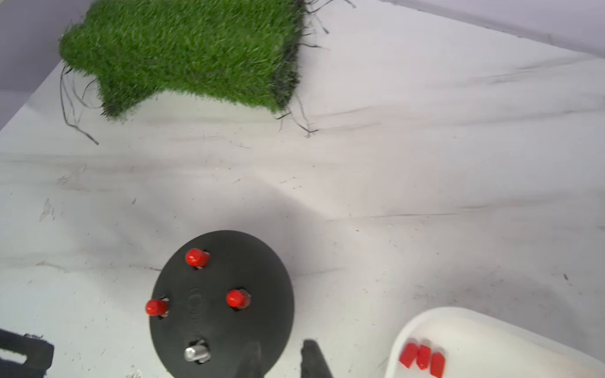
closer to camera: the black dome seen at (248, 278) or the spot at pixel (524, 276)? Answer: the black dome seen at (248, 278)
Not the pixel distance, the real one: how far is the spot at pixel (524, 276) from the tray seen at (455, 313)? Answer: 11.5 centimeters
depth of the tray seen at (455, 313) Answer: 23.1 centimeters
Straight-line distance, the spot at pixel (285, 20) to the black dome seen at (248, 278)? Answer: 33.2 centimeters
